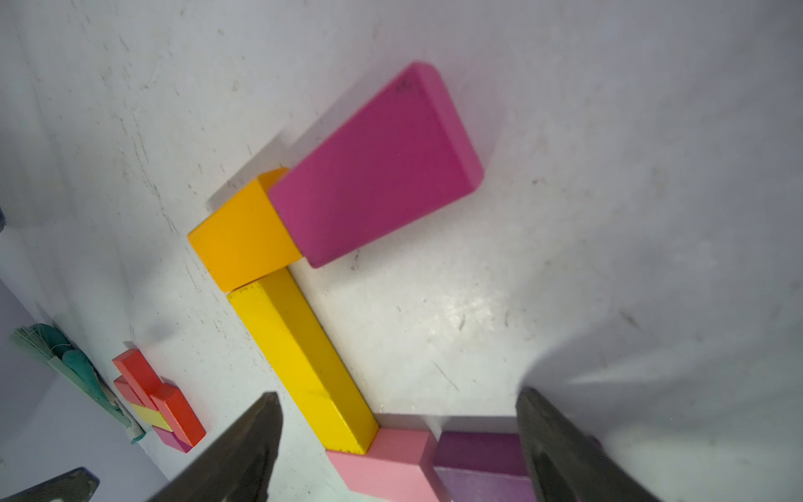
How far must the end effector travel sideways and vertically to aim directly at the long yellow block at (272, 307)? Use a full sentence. For a straight-on approach to the long yellow block at (272, 307), shift the end effector 0.052 meters to the left and 0.015 meters up.
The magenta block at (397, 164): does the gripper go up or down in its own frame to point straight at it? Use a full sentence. In the gripper's frame, the vertical direction toward the magenta block at (397, 164) is up.
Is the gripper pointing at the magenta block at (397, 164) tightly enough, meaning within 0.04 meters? No.
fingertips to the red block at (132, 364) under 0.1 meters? No.
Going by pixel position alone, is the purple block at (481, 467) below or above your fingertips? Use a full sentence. In the photo, the purple block at (481, 467) is below the fingertips.
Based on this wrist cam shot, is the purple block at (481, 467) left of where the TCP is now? No.
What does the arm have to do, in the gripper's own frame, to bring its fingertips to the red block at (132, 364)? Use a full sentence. The TCP reaches the red block at (132, 364) after a tool-frame translation of 0.259 meters to the left, 0.132 meters down and 0.132 meters forward.
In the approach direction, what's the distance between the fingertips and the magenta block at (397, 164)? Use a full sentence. In the gripper's forward direction, the gap from the tips to the magenta block at (397, 164) measures 0.006 meters.
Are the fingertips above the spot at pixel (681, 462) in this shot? Yes.
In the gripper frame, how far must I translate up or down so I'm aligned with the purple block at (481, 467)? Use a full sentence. To bring the jaws onto the purple block at (481, 467) vertically in the wrist view, the gripper should travel 0.025 meters down.
